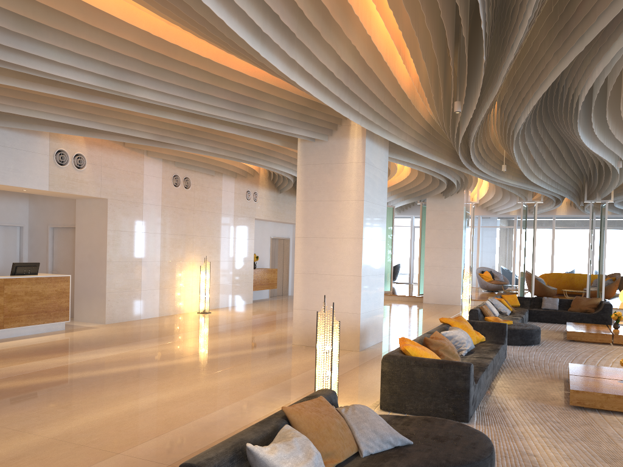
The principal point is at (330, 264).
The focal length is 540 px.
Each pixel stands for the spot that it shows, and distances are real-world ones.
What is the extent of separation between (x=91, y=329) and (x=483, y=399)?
7.66 meters

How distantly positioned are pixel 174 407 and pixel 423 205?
14.4 metres

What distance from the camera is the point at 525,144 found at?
10.6m

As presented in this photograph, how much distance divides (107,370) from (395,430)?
4.77 m

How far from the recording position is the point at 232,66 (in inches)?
269

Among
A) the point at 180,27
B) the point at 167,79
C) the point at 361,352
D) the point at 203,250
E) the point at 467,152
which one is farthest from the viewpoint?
the point at 203,250

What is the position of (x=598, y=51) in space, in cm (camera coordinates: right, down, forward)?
(265, -210, 532)

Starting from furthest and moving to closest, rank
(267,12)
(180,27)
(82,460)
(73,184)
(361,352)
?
1. (73,184)
2. (361,352)
3. (180,27)
4. (267,12)
5. (82,460)

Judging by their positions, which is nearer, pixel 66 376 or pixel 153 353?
pixel 66 376

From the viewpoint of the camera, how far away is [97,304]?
36.9 feet

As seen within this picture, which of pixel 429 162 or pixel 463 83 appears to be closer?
pixel 463 83

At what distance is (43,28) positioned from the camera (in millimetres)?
5417

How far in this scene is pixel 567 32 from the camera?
4944 mm

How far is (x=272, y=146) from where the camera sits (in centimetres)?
1140

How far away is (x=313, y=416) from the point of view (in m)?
3.43

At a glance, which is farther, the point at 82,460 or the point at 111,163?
the point at 111,163

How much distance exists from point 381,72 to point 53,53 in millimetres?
3766

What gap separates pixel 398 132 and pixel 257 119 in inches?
94.7

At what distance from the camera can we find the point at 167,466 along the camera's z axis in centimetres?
402

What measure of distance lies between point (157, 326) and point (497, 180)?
28.6 feet

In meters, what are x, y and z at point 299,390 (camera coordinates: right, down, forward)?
(-0.37, 1.48, 6.32)

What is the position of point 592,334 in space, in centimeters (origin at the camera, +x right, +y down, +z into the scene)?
(504, 134, 1037)

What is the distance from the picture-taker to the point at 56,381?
642 centimetres
